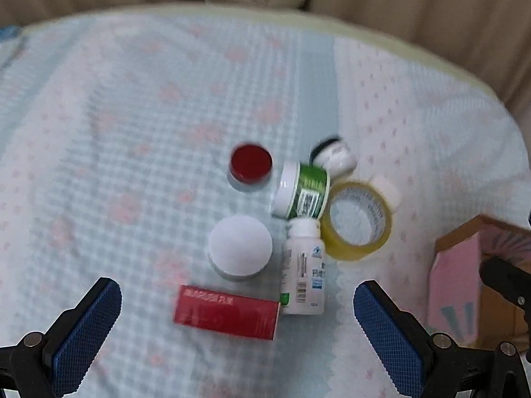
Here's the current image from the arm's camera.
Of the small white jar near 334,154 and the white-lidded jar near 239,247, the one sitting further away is the small white jar.
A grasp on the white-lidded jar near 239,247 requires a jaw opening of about 7.0 cm.
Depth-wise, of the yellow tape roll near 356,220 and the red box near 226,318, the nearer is the red box.
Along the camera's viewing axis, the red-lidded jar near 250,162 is 32.2 cm out.
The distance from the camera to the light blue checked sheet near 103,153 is 34.6 cm.
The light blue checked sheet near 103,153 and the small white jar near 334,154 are 30.8 cm apart.
